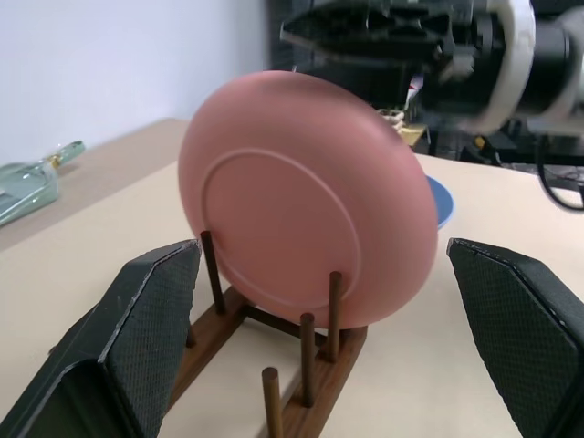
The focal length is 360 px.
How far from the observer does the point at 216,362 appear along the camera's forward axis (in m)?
0.273

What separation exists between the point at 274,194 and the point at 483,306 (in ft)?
0.458

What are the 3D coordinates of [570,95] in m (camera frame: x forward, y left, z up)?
(0.181, -0.141, 0.064)

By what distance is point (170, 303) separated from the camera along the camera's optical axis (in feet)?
0.259

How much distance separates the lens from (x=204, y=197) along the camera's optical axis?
0.791 feet

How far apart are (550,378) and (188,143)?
8.56 inches

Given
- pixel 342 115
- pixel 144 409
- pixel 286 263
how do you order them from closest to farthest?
pixel 144 409 < pixel 342 115 < pixel 286 263

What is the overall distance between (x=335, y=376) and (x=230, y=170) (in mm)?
155

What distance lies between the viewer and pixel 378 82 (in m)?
0.189

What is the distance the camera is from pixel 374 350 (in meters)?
0.282

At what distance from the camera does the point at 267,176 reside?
0.202 m

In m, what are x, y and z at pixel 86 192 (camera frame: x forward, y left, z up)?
(0.519, 0.298, 0.042)

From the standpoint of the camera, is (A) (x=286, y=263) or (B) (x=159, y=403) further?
(A) (x=286, y=263)

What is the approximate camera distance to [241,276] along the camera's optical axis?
268 millimetres

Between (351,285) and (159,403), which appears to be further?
(351,285)

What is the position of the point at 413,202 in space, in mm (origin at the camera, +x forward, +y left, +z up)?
(182, -61, 10)

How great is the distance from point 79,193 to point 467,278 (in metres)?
0.554

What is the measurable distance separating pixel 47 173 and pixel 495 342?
0.600 metres

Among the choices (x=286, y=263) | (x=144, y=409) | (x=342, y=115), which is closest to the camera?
(x=144, y=409)

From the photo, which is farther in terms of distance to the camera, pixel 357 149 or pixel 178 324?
pixel 357 149

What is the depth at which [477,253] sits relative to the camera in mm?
86

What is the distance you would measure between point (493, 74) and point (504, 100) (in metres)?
0.015

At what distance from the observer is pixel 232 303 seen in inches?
11.79
